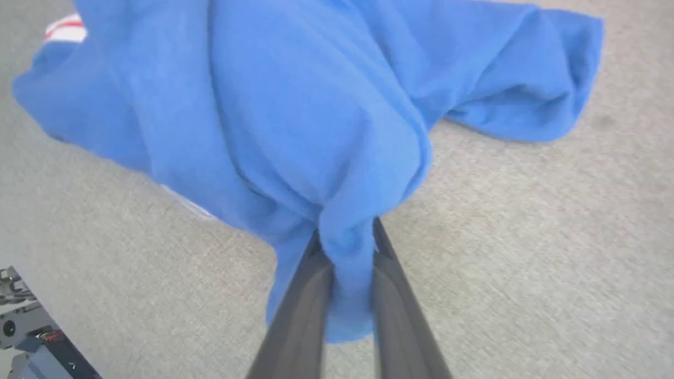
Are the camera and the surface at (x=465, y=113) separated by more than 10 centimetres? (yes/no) Yes.
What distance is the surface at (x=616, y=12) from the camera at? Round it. Along the camera's viewing axis, the surface at (x=616, y=12) is 16 centimetres out.
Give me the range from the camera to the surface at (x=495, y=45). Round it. The camera is separated from the surface at (x=495, y=45) by 13 centimetres.
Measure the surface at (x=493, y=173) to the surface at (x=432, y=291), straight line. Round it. Straight-line distance, the surface at (x=493, y=173) to the surface at (x=432, y=291): 7 centimetres.
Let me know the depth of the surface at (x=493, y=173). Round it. In this image, the depth of the surface at (x=493, y=173) is roughly 15 centimetres.
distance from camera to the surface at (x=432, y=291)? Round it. The estimated depth of the surface at (x=432, y=291) from the camera is 14 centimetres.
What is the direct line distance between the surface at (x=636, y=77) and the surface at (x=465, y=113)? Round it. distance from the surface at (x=636, y=77) to the surface at (x=465, y=113) is roughly 11 centimetres
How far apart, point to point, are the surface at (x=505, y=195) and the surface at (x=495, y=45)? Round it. The distance separating the surface at (x=505, y=195) and the surface at (x=495, y=45) is roughly 8 centimetres.
